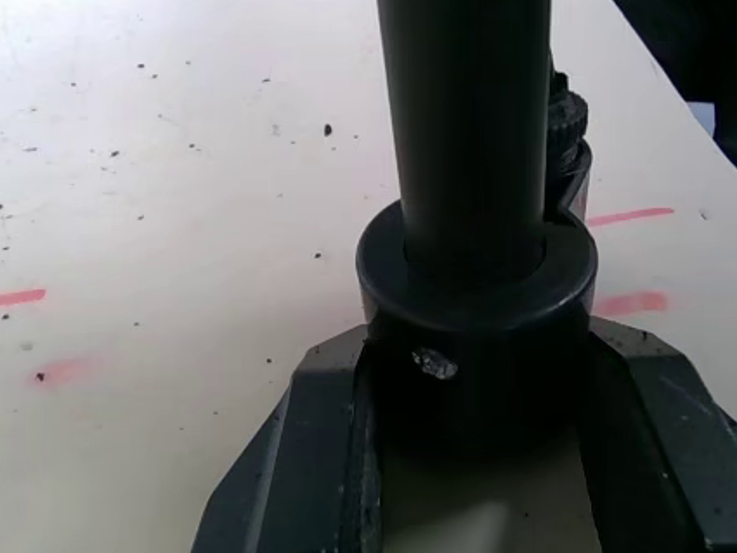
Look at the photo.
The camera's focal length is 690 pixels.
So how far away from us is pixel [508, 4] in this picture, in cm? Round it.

6 centimeters

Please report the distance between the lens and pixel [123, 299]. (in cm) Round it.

13 centimeters

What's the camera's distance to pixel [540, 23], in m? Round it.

0.06 meters

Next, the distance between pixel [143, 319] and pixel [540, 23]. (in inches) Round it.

4 inches

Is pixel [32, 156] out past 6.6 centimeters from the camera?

Yes

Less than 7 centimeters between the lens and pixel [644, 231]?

No

